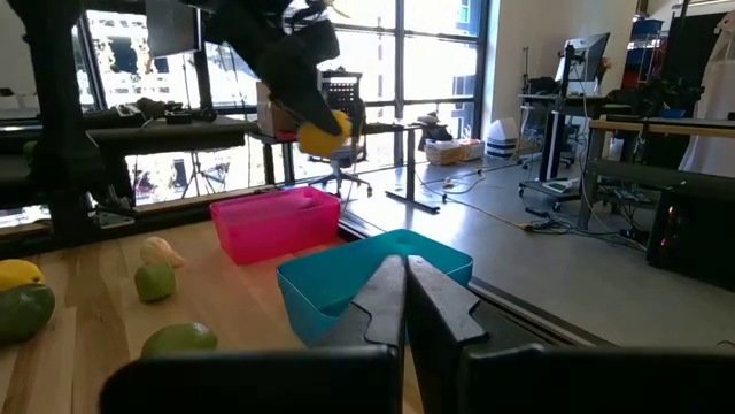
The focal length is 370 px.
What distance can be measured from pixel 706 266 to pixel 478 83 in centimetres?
353.7

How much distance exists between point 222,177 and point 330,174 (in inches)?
55.96

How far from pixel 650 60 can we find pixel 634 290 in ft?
9.90

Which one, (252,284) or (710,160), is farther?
(710,160)

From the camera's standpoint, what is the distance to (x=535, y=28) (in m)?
4.70

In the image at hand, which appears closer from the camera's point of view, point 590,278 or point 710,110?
point 590,278

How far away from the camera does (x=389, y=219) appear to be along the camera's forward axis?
3394 mm

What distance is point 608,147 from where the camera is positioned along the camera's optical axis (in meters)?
3.00

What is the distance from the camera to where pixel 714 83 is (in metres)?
2.63

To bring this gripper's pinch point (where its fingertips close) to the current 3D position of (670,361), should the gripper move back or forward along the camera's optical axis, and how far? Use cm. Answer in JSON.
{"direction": "back", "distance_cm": 7.4}

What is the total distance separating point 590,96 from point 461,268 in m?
3.47

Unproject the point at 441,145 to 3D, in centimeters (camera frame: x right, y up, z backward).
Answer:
(93.0, 86.8, -517.1)

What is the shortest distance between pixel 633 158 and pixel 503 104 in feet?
7.61

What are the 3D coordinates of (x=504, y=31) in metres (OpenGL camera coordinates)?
(1.635, 2.215, -4.647)

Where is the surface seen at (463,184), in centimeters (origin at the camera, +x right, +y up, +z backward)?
(102.9, 27.2, -431.6)

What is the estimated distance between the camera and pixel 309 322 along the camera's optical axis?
0.34 meters

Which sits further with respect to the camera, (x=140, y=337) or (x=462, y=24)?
(x=462, y=24)

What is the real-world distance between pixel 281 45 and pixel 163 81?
317.8cm

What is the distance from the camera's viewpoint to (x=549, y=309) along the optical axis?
1964 millimetres

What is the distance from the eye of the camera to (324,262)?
1.386ft

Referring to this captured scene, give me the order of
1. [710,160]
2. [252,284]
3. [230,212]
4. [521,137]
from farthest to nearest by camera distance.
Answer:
[521,137] > [710,160] > [230,212] > [252,284]

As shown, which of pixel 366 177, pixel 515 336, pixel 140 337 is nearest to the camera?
pixel 515 336

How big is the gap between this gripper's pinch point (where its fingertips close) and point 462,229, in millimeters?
3061

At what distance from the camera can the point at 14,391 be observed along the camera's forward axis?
0.32 metres

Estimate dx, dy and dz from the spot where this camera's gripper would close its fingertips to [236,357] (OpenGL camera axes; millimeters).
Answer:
(-23, 5, 75)

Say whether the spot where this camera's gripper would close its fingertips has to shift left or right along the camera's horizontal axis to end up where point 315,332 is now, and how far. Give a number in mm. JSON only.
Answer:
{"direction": "left", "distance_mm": 64}

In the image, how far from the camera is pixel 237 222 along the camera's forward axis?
62.7cm
